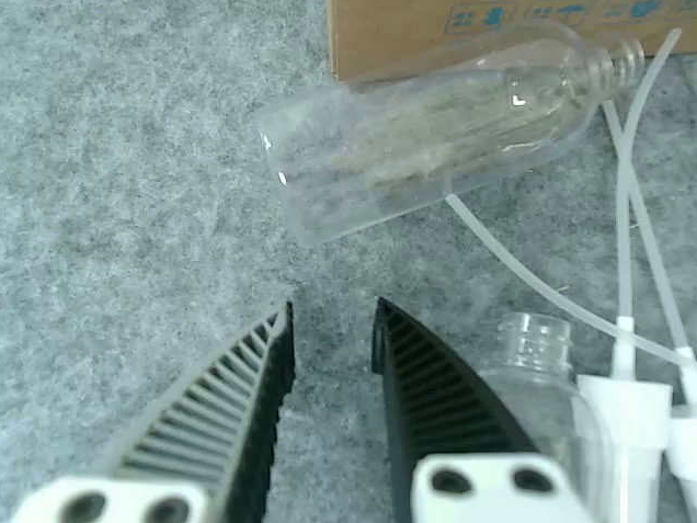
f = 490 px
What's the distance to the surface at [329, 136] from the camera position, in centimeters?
16.5 cm or so.

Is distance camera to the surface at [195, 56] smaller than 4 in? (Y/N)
N

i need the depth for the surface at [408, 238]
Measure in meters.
Its depth is about 0.171 m.

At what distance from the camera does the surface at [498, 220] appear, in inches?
6.8 in or so.

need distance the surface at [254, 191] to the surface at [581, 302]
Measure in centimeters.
About 11.9 cm apart.

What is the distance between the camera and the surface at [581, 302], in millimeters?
Depth: 165 mm.

